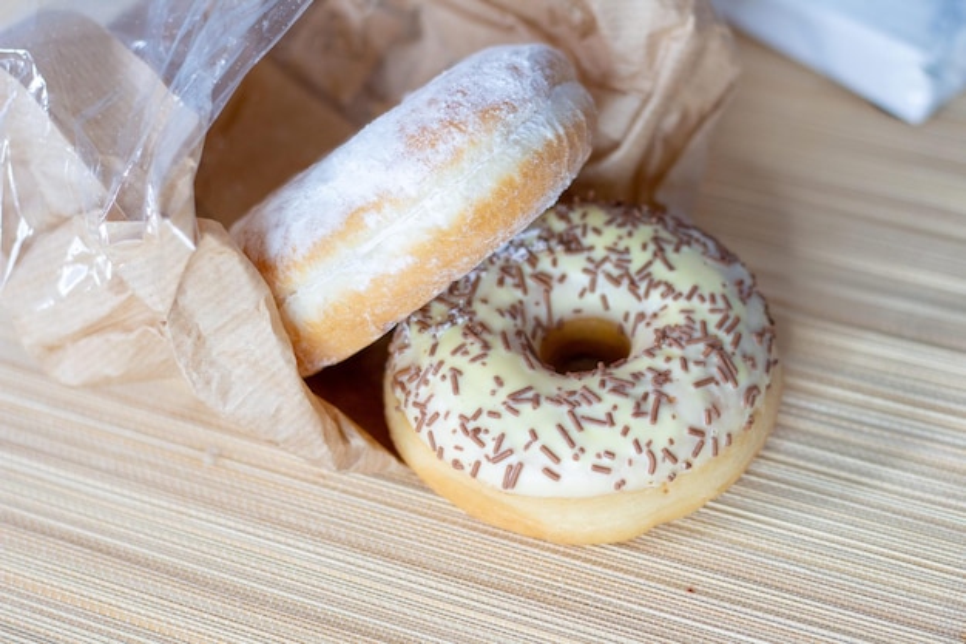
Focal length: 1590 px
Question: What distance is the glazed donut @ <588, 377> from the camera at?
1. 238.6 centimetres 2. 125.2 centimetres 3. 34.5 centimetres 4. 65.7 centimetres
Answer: 3. 34.5 centimetres

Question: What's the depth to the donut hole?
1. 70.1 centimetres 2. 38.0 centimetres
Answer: 2. 38.0 centimetres

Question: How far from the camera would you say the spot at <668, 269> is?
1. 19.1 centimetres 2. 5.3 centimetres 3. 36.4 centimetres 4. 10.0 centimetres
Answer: 3. 36.4 centimetres

